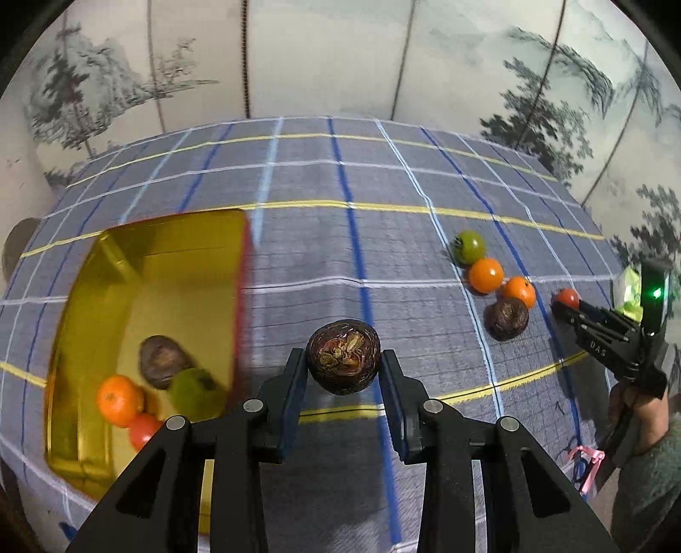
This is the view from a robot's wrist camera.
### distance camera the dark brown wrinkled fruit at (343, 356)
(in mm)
106 mm

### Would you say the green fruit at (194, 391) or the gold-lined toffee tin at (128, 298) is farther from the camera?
The gold-lined toffee tin

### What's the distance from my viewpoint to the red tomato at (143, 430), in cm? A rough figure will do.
12 cm

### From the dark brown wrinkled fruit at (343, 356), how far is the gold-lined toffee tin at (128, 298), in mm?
230 mm

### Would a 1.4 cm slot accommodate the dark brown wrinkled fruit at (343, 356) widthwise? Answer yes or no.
No

